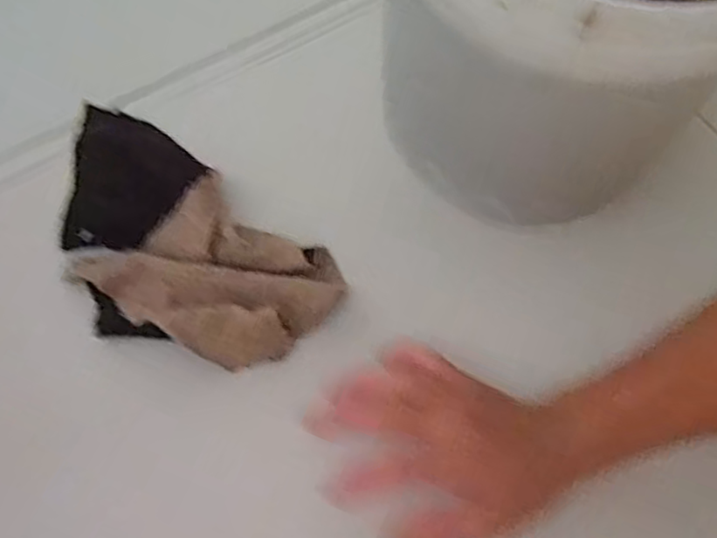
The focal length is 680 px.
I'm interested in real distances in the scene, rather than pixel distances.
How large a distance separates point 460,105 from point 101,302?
271 millimetres

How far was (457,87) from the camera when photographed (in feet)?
1.382

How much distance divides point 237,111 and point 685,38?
35.4 cm

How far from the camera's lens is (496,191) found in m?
0.469

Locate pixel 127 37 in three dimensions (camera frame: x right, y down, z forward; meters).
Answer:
(-0.375, -0.376, 1.094)

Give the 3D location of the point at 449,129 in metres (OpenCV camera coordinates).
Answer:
(0.060, -0.092, 0.443)

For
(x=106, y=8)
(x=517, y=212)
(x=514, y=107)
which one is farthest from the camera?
(x=106, y=8)

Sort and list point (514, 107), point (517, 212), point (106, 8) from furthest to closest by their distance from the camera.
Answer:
point (106, 8) > point (517, 212) > point (514, 107)

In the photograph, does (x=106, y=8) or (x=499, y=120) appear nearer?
(x=499, y=120)

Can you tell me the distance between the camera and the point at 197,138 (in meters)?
0.539

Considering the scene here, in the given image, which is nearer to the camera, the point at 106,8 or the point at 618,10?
the point at 618,10

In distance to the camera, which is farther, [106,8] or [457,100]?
[106,8]

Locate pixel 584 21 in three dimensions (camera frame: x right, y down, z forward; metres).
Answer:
(0.098, -0.107, 0.285)

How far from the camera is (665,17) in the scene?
27.6cm

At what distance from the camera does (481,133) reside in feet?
1.444

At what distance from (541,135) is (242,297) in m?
0.223

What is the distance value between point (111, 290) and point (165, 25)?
0.780 metres

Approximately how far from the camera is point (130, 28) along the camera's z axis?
108.8 cm

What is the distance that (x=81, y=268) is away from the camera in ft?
1.529

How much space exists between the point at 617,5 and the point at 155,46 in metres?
0.980

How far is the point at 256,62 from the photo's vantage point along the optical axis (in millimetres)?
549

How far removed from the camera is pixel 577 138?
1.426 feet
